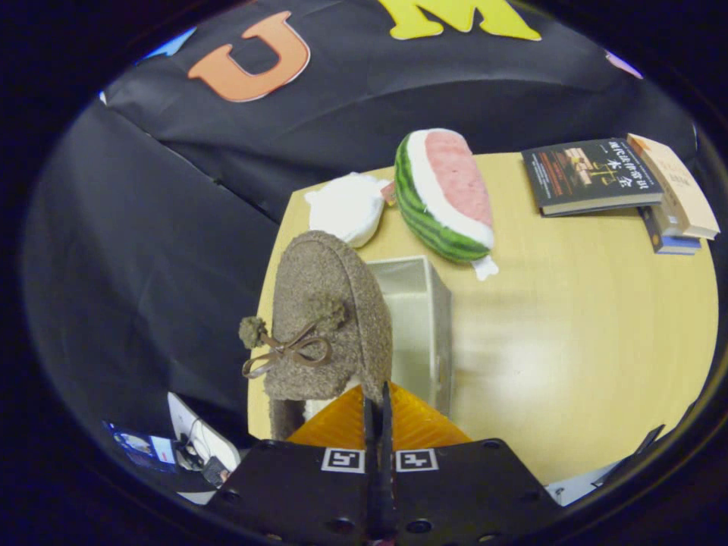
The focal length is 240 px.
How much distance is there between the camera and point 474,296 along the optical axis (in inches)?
14.42

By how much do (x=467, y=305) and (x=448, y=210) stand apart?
17.5 cm

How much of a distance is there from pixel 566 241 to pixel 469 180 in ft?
0.720

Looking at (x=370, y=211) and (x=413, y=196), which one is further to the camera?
(x=370, y=211)

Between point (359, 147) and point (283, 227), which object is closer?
point (359, 147)

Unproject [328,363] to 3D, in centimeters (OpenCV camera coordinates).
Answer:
(-2.1, 5.9, 13.0)

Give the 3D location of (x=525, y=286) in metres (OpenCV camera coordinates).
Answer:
(0.256, 0.023, 0.329)

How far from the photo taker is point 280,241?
68.0 centimetres

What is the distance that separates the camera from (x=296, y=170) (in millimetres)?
709

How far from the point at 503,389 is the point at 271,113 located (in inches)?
34.52

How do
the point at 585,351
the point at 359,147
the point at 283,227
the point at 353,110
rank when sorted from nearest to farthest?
the point at 585,351 < the point at 353,110 < the point at 359,147 < the point at 283,227

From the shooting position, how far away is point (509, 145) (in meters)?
0.489

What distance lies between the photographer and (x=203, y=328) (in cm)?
79.3

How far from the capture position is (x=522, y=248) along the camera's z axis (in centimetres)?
35.6

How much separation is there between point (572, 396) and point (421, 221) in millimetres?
394

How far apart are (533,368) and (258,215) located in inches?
41.15

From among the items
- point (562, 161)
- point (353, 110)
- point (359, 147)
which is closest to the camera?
point (562, 161)

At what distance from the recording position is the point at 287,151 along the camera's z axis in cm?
63.3

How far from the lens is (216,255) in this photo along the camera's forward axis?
81.7cm

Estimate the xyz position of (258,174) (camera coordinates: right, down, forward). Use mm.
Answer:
(-373, -390, 731)

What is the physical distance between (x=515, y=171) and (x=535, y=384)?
18.89 inches

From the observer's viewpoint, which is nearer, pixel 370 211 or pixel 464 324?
pixel 464 324

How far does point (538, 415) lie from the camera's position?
0.227 metres
